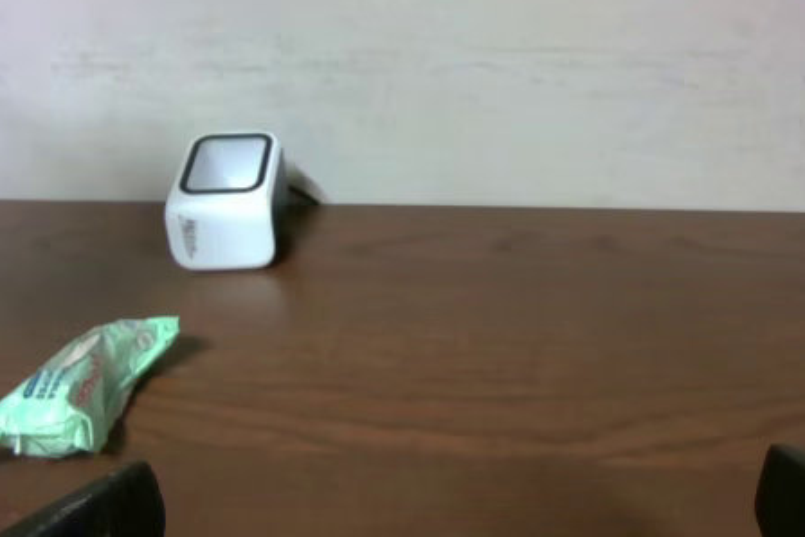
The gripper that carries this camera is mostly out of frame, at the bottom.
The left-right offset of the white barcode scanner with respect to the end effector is 181 millimeters to the left.
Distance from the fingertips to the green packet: 295 millimeters.
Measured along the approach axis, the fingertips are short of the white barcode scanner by 389 millimeters.
